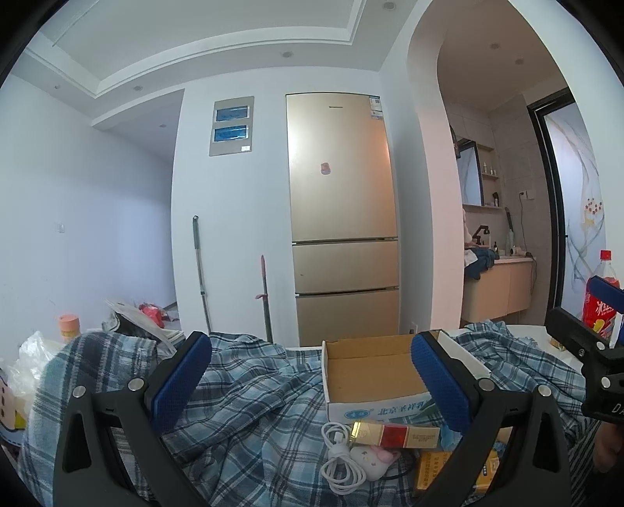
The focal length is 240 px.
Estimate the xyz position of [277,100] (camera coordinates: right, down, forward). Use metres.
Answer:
(-0.269, -1.264, 1.533)

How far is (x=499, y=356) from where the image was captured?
0.32 m

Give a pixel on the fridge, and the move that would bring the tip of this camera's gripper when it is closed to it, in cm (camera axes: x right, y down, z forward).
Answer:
(341, 218), offset (14.1, -24.6, 98.8)

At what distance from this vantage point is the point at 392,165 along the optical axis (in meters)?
1.64

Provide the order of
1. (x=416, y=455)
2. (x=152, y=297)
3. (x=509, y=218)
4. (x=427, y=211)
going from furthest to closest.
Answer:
(x=152, y=297) → (x=509, y=218) → (x=427, y=211) → (x=416, y=455)

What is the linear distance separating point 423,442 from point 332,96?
1.39 metres

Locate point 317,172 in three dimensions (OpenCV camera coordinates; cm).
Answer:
(2.6, -43.3, 109.6)

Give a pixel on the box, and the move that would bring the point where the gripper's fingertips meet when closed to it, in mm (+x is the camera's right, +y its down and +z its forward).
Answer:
[374,374], offset (106, 153, 232)

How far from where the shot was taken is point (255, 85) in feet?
4.95

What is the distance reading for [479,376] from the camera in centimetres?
26.6

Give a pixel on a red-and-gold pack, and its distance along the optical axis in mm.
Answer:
(394, 433), 176 mm

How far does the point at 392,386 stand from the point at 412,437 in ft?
0.52

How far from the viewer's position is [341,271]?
1.14 meters

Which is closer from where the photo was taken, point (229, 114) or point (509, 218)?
point (229, 114)

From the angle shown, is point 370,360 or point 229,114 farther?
point 229,114

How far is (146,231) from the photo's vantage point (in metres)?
2.79

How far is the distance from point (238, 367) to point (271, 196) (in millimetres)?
1391

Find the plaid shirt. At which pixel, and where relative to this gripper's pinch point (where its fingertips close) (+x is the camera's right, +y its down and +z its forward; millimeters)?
(249, 394), offset (-88, 151, 165)

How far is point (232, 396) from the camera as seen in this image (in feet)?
0.93

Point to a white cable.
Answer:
(341,460)

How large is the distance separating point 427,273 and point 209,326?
5.078ft

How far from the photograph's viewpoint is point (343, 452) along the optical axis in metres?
0.18
